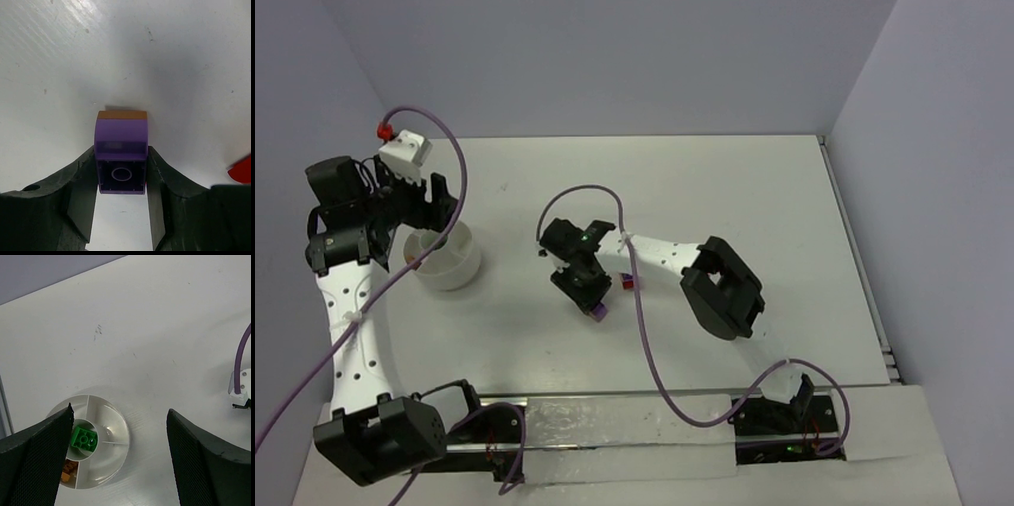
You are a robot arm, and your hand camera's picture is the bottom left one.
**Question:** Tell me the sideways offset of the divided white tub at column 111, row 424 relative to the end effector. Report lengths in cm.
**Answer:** 2.7 left

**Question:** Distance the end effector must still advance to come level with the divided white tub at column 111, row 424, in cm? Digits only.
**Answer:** 12.5

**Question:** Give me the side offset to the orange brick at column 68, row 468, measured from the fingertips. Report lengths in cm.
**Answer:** 9.0 left

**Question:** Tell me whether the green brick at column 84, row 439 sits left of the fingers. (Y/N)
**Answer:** Y

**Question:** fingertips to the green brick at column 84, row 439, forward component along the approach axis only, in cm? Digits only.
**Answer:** 7.9

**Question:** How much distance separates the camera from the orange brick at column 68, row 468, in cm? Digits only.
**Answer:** 34.2

